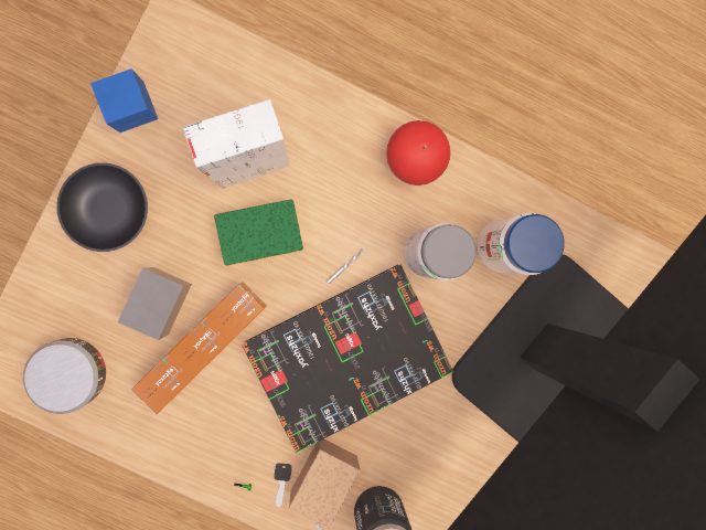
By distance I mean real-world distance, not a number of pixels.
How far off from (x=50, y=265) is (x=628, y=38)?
1.645 meters

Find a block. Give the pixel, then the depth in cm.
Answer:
[124, 101], 67.7 cm

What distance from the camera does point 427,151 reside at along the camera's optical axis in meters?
0.679

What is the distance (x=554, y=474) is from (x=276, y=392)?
0.322m

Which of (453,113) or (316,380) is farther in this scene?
(453,113)

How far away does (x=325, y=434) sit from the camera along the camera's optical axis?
2.354 feet

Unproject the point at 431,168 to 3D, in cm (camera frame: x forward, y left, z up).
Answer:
(68.6, -9.0, 11.1)

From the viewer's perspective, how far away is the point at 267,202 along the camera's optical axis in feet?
2.418

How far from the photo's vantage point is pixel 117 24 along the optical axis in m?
1.611

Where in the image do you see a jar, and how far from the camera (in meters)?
(521, 244), 0.641 meters

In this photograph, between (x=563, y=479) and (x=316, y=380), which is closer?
(x=563, y=479)

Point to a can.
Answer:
(64, 375)

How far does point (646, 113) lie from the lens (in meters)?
1.709

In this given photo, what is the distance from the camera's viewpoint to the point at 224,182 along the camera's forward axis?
69.6cm

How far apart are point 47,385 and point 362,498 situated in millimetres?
392

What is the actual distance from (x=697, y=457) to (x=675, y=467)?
0.060ft

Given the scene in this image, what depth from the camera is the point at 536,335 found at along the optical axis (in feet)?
2.462

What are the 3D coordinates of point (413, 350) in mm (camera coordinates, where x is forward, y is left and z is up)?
(723, -73, -103)

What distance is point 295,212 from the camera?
711 millimetres

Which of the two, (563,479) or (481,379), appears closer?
(563,479)
